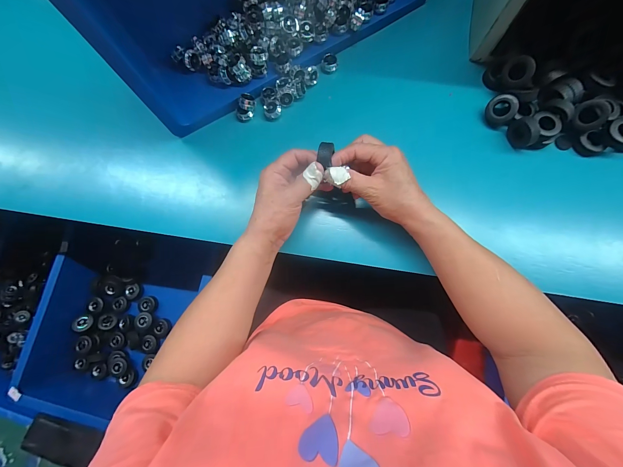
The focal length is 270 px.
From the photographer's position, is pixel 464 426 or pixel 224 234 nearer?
pixel 464 426

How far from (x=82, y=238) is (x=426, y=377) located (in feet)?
2.15

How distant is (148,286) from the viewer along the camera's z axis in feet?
1.94

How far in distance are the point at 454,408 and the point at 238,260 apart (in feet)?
0.79

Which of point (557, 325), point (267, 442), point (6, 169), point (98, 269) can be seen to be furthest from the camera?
point (98, 269)

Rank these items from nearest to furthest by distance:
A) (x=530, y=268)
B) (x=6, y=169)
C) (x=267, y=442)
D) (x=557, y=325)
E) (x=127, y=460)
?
1. (x=267, y=442)
2. (x=127, y=460)
3. (x=557, y=325)
4. (x=530, y=268)
5. (x=6, y=169)

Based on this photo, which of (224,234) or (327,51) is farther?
(327,51)

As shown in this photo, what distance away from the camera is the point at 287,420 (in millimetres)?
187

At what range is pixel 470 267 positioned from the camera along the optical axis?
0.939ft

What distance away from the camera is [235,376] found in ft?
0.76

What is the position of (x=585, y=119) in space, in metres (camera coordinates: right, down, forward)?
(0.375, -0.156, 0.365)

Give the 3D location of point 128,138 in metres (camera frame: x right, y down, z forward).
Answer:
(-0.274, -0.142, 0.399)

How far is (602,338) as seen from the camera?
56.6 centimetres

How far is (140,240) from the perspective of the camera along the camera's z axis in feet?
1.92

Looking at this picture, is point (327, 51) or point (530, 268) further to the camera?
point (327, 51)

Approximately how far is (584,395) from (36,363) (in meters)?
0.82

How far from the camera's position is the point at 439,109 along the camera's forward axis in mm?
401

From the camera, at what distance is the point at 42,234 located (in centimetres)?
81.6

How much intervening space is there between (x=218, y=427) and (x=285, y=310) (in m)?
0.28

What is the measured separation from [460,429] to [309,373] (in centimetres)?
11.4

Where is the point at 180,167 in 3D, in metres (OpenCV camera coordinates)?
(-0.188, -0.095, 0.384)

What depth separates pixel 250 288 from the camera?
312 millimetres

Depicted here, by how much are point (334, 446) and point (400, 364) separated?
0.354 feet
